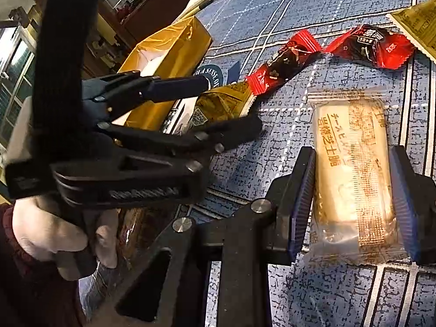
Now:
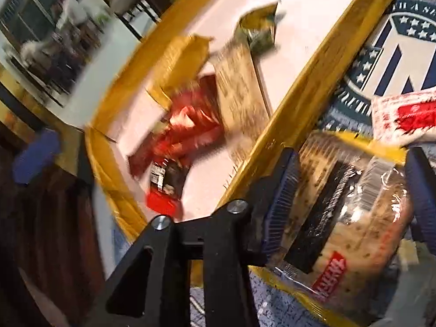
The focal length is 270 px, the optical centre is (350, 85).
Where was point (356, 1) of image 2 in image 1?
hidden
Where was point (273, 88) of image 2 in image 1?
hidden
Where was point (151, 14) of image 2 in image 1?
hidden
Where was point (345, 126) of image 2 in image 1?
hidden
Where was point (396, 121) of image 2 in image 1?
hidden
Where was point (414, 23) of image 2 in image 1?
hidden
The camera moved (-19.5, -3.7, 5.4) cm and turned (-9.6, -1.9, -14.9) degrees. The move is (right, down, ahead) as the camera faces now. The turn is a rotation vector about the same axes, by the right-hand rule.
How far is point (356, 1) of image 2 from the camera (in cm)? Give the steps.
In image 1: hidden, so can't triangulate
Depth ≈ 16.9 cm
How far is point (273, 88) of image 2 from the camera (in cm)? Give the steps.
In image 1: hidden, so can't triangulate
Depth ≈ 19.5 cm
